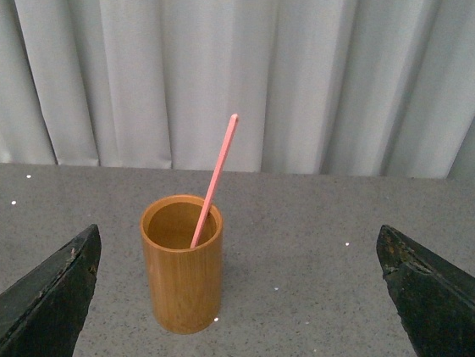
The estimated length of the holder at (182, 265) is 14.7 centimeters.
Width-wise, the holder at (182, 265) comes in at 7.4 centimeters.
From the lens, the holder at (182, 265) is about 30.6 centimeters away.
